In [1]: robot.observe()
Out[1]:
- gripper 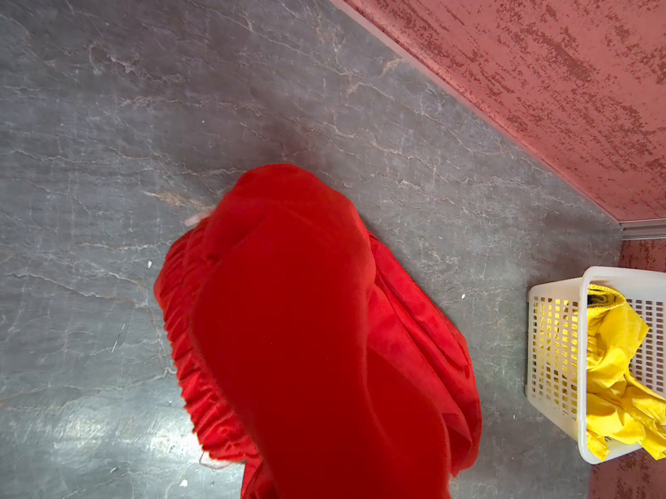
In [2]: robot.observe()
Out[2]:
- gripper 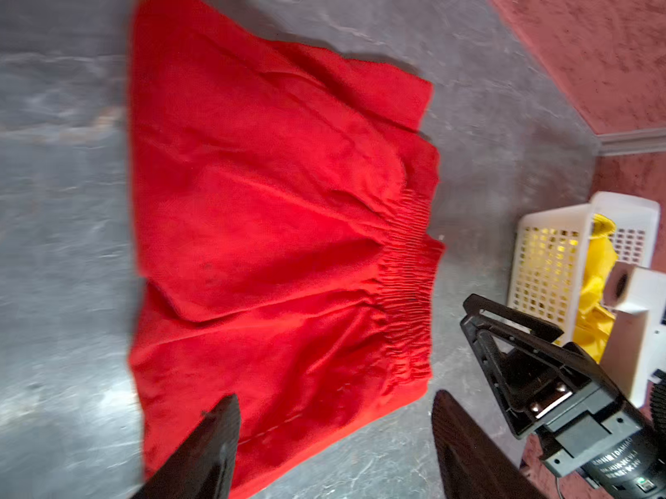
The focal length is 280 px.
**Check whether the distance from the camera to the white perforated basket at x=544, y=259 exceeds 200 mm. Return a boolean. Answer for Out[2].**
true

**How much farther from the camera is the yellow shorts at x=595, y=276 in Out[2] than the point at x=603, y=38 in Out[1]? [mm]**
121 mm

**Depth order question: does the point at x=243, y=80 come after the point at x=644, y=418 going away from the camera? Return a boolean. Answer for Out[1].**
false

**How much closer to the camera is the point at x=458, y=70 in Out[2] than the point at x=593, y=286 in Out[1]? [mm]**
136 mm

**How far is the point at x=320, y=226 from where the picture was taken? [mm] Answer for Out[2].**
221 mm

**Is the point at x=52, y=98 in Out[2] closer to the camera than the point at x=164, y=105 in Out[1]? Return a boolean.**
true

